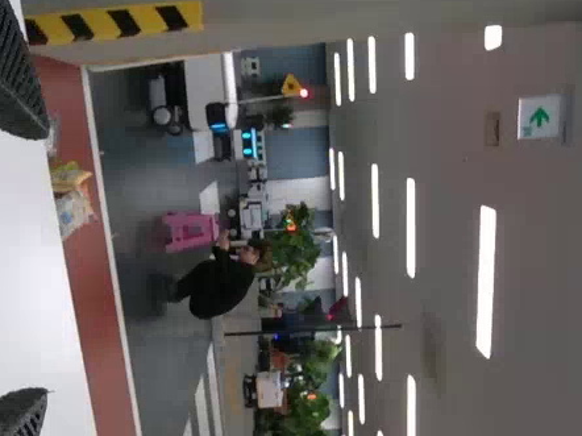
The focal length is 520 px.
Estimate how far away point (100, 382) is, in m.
2.89
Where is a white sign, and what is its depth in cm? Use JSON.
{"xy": [539, 112], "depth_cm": 287.4}
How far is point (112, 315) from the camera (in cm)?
317.3
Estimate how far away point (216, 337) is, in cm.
702.4
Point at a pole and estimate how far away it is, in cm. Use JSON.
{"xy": [396, 326], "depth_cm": 762.1}
